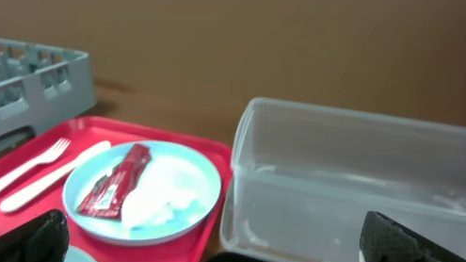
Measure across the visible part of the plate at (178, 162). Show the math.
Actual span ~ 17.7 cm
Edge pixels: (63, 193), (218, 193)
Span in pixels = 218 - 63 = 155 px
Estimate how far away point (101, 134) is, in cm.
50.1
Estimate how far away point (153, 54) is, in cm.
64.5
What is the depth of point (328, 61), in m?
0.559
